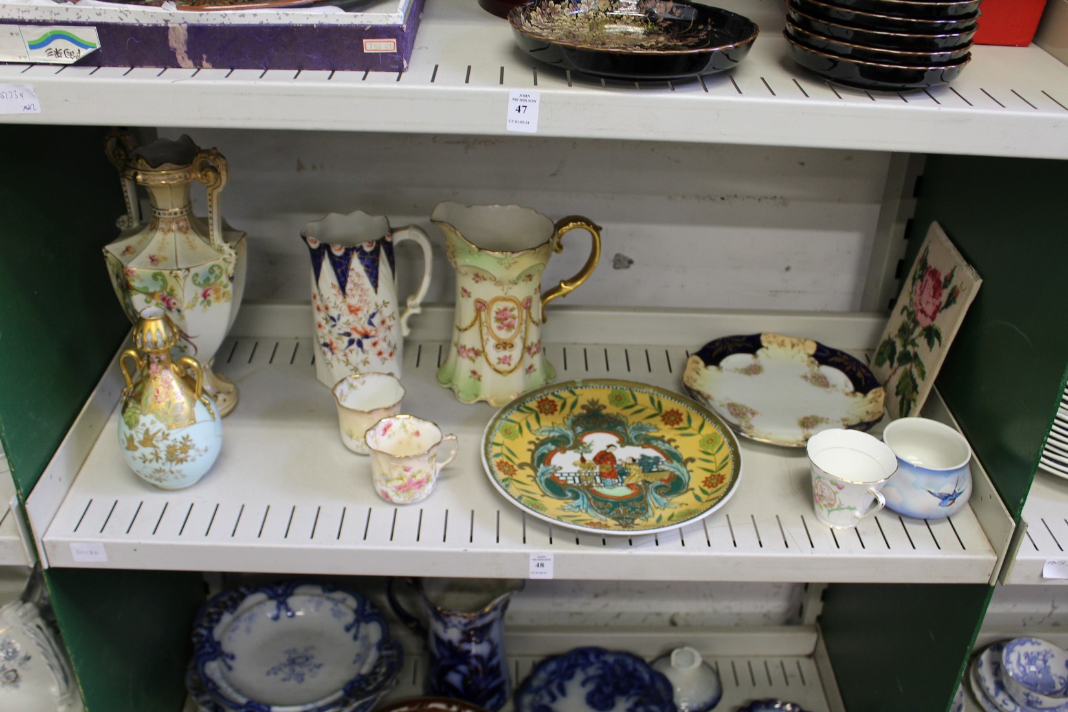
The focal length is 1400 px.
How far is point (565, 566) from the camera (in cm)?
132.4
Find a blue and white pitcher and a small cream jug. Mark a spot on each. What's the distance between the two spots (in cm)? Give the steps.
Blue and white pitcher: pixel (360, 294), depth ≈ 142.9 cm
Small cream jug: pixel (503, 297), depth ≈ 142.9 cm
Offset in the image plane ≈ 14.6 cm
Depth offset = 142.9 - 142.9 = 0.0 cm
Total distance = √(offset in the image plane² + depth offset²) = √(14.6² + 0.0²) = 14.6 cm
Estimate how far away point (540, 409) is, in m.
1.487
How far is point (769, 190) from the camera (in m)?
1.564
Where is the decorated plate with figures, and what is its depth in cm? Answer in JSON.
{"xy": [612, 456], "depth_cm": 144.6}
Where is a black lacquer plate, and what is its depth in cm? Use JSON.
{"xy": [872, 70], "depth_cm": 116.0}
